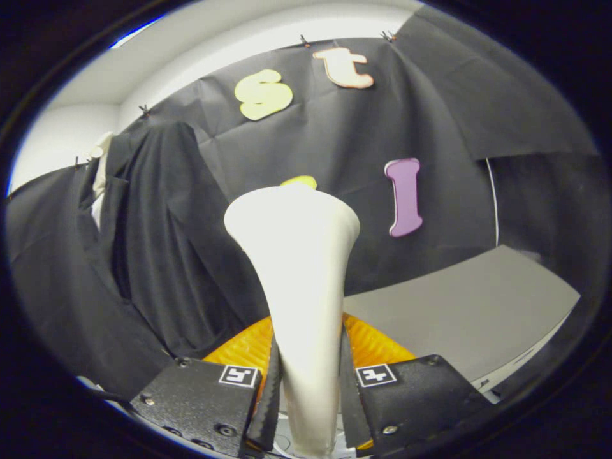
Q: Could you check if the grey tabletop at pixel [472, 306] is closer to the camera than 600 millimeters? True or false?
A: True.
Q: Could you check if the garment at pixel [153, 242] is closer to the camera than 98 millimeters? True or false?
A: False.
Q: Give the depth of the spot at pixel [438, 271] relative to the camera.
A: 413 millimeters.
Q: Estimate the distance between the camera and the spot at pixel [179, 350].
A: 245 millimeters.
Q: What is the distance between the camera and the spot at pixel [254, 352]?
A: 84 millimeters.
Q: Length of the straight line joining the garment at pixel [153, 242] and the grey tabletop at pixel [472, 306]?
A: 514 millimeters.
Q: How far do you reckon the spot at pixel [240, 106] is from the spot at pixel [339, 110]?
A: 341 millimeters.
